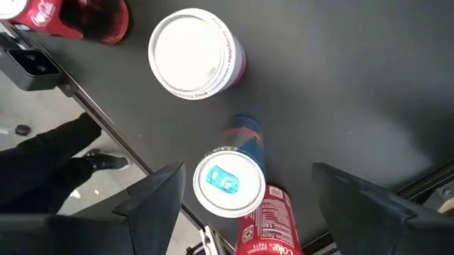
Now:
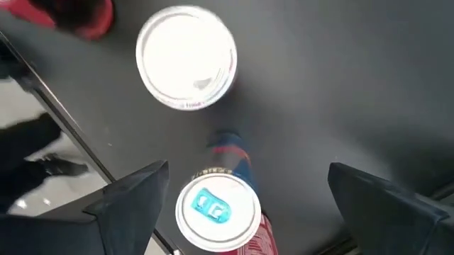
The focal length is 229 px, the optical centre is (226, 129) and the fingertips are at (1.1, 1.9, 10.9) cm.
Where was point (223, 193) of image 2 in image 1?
[232, 168]
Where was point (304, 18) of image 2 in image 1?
out of view
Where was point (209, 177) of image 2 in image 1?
[219, 155]
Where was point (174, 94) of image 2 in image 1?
[184, 87]
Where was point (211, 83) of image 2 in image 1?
[214, 75]
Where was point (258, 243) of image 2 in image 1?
[275, 214]
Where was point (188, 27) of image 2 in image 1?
[189, 28]
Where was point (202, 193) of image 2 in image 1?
[214, 169]
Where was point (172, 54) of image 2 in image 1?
[178, 52]
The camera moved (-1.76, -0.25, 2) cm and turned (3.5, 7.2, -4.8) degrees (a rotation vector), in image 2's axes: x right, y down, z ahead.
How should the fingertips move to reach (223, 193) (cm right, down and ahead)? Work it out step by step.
Match in image 1: (232, 168)
Lens distortion: small
With the camera's turn undone = (232, 168) rotated by (-3.5, -7.2, 4.8) degrees = (199, 182)
Disparity in x = 199 - 223 = -24 px
Pixels from centre = 199 - 226 = -27 px
Depth = (focal length * move right - pixels from centre * move ahead) / disparity = (229 * (-1.76) - (-27) * 2) / (-24) = (-403.04 - (-54)) / (-24) = -349.04 / (-24) = 14.5 cm
Right of the camera = (x - centre x) * depth / focal length = (223 - 226) * 14.5 / 229 = -0.2 cm
Down from the camera = (y - centre y) * depth / focal length = (193 - 129) * 14.5 / 229 = 4.1 cm
Offset = (right, down, depth) - fingertips = (-0.2, 4.1, 14.5) - (1.1, 1.9, 10.9) = (-1.3, 2.2, 3.6) cm
Is that point where the fingertips would close? no
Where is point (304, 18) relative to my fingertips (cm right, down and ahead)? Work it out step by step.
Match in image 1: out of view, so can't triangulate
Depth by eye ~ 24.5 cm
Right of the camera ~ 8.4 cm
Down from the camera ~ -12.1 cm
Offset = (right, down, depth) - fingertips = (8.4, -12.1, 24.5) - (1.1, 1.9, 10.9) = (7.3, -14.0, 13.6) cm
Is that point where the fingertips would close? no
